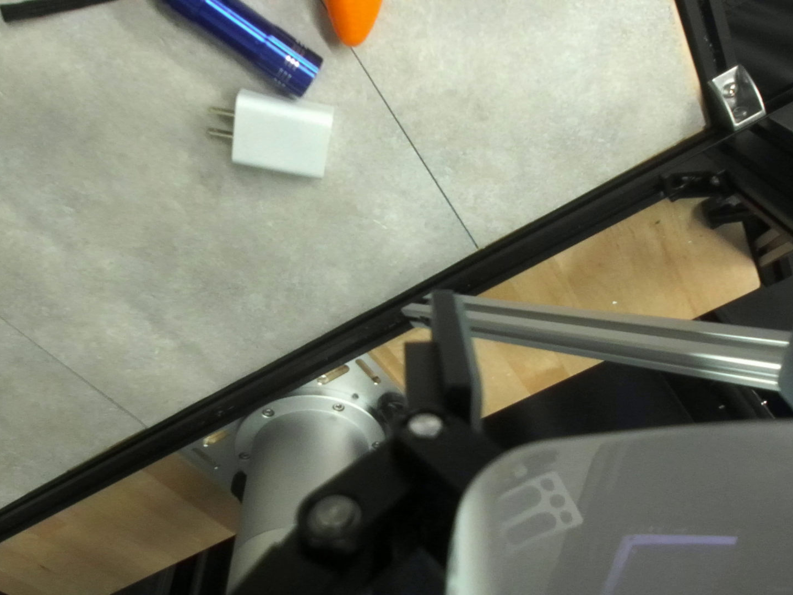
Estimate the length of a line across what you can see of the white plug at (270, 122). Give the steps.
Actual size ≈ 3.9 cm
Edges: (262, 167), (275, 97)
Apparent size = sqrt((275 - 262)^2 + (167 - 97)^2) = 71 px
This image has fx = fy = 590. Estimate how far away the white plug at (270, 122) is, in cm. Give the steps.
Depth = focal length * actual size / apparent size = 590 * 3.9 / 71 = 32.4 cm
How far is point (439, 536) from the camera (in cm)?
11.1
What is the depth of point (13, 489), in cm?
50.5
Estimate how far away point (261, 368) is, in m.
0.450
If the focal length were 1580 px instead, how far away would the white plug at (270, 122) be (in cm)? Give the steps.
Depth = focal length * actual size / apparent size = 1580 * 3.9 / 71 = 86.8 cm
